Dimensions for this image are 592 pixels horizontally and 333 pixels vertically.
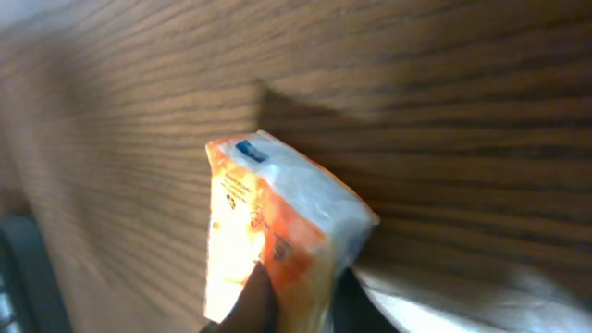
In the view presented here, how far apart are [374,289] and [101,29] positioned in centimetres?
18.3

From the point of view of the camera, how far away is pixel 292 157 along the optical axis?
86mm

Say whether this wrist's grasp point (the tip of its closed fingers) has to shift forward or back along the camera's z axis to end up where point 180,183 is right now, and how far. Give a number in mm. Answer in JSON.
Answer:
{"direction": "forward", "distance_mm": 54}

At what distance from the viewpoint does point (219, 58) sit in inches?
4.43

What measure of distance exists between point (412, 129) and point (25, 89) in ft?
1.08

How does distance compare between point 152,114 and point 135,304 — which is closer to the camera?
point 152,114

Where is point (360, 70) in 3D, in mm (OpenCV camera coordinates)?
(18, -26, 82)

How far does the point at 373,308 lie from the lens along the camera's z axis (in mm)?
60

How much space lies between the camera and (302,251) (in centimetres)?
6.9

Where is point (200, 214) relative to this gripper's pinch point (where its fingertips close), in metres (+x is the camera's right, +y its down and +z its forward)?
(-0.045, -0.011, 0.050)

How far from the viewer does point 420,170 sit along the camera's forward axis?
7.9cm

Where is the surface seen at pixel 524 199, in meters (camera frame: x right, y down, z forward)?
(0.052, 0.008, 0.067)

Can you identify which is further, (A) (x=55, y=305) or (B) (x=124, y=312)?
(A) (x=55, y=305)

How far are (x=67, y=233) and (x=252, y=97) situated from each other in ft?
0.95

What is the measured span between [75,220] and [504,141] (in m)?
0.32

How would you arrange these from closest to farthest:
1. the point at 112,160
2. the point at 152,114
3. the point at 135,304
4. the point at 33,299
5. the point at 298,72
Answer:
the point at 298,72
the point at 152,114
the point at 112,160
the point at 135,304
the point at 33,299

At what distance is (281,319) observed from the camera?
71 mm

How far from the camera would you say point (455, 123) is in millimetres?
71

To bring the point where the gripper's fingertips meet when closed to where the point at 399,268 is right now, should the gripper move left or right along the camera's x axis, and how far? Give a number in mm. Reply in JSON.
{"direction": "right", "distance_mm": 32}

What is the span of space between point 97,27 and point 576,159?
206 millimetres

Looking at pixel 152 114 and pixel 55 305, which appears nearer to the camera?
pixel 152 114

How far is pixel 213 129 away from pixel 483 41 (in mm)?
96

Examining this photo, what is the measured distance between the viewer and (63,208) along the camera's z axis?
280 mm

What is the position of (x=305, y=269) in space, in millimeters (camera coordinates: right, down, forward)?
(3, 24, 69)

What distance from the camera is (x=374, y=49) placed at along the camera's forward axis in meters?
0.08

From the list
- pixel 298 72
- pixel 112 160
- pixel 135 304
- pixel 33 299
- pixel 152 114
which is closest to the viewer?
pixel 298 72

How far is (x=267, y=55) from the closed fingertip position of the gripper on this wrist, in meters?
0.07
